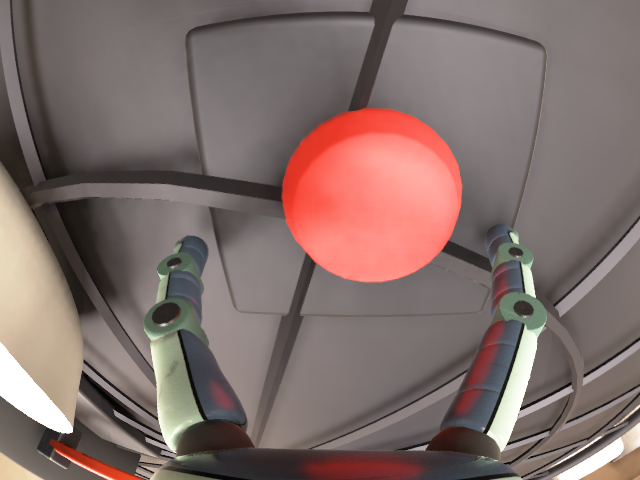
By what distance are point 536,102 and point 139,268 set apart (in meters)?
0.162

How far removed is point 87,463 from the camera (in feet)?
0.537

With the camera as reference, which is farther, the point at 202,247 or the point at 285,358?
the point at 285,358

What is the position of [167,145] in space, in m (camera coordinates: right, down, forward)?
(-0.052, -0.032, 0.091)

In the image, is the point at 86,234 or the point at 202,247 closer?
the point at 202,247

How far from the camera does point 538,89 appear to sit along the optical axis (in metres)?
0.061

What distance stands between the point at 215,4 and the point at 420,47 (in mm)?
59

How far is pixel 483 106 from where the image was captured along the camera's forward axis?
0.066m

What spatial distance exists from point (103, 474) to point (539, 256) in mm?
346

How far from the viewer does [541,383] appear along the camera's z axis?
0.543ft

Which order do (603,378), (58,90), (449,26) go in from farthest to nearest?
(603,378)
(58,90)
(449,26)

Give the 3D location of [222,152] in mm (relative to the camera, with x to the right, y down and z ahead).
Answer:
(-27, -24, 78)

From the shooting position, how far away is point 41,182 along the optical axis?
8.3 cm

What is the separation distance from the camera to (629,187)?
8.4cm

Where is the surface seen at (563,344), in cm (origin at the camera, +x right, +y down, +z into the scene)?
(12.3, 5.3, 11.3)

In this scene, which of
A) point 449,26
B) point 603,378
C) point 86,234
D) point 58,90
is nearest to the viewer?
point 449,26

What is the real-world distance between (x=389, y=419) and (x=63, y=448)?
305mm

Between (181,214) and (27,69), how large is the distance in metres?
0.100

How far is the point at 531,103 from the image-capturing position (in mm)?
64

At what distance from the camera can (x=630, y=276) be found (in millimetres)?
110

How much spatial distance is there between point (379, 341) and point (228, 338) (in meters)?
0.074

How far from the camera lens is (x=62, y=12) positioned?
0.060 meters

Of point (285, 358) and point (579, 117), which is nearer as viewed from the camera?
point (579, 117)
